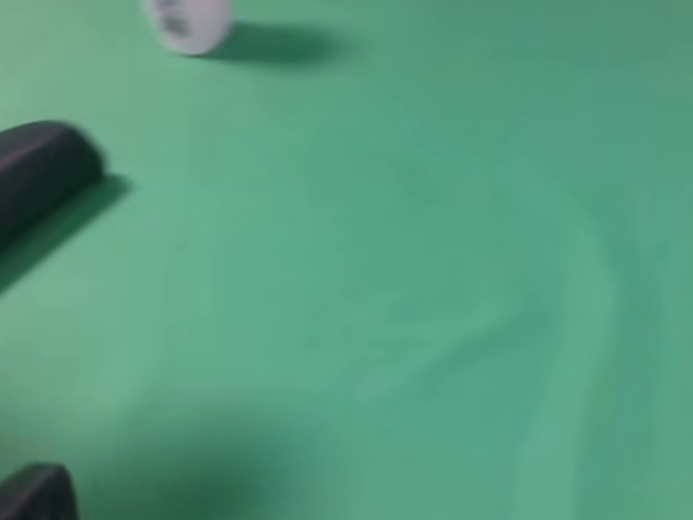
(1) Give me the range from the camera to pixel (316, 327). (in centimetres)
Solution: I'd estimate 43.2 centimetres.
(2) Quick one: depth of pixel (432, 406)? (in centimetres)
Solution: Its depth is about 39.8 centimetres.
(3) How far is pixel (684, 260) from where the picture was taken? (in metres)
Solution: Somewhere near 0.436 metres.
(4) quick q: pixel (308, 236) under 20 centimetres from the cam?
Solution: no
